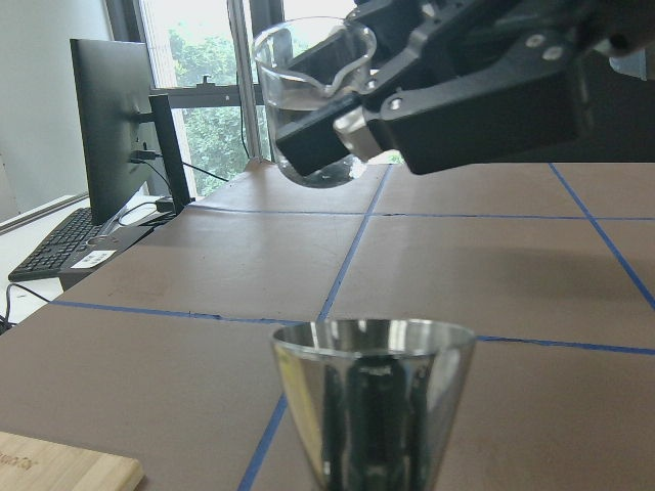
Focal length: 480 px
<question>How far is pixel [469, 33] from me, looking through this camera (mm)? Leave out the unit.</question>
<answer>155</answer>
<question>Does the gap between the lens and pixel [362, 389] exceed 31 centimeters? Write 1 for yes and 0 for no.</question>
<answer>0</answer>
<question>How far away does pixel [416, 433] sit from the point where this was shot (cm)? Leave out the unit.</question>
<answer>18.6</answer>
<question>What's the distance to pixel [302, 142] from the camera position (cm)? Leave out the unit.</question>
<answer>19.1</answer>
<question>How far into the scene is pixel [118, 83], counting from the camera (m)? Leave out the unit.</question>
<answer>0.946</answer>
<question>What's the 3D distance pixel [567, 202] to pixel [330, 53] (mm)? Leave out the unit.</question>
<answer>882</answer>
